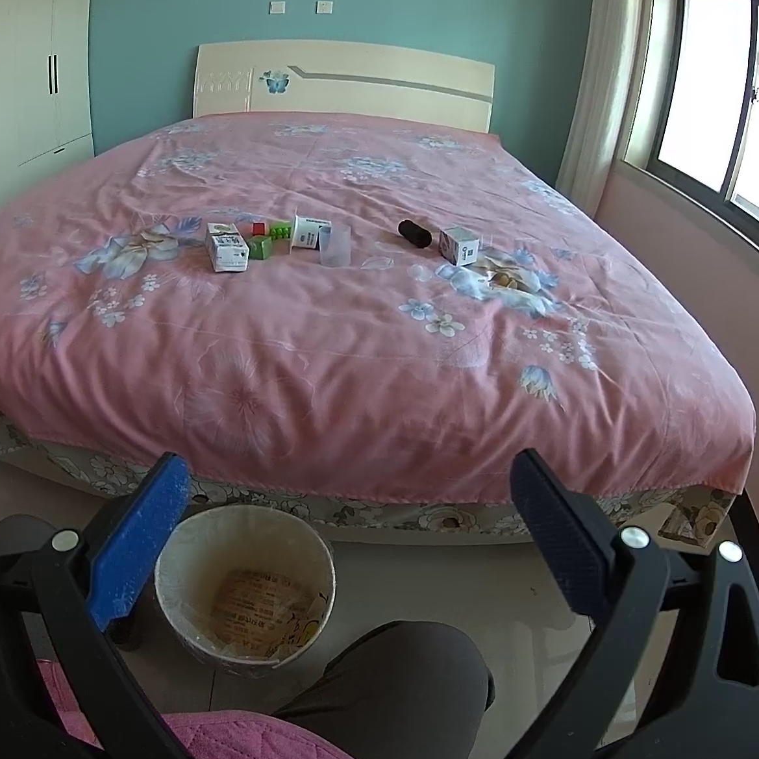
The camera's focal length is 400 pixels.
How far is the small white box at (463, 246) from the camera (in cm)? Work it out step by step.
Real size ≈ 7.0 cm
Opposite edges: (438, 242), (479, 250)
Apparent size = sqrt((479 - 438)^2 + (250 - 242)^2) = 42 px
Depth = focal length * real size / apparent size = 400 * 7.0 / 42 = 66.7 cm
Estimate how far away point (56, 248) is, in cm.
60.1
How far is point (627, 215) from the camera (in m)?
1.576
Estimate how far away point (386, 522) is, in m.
0.526
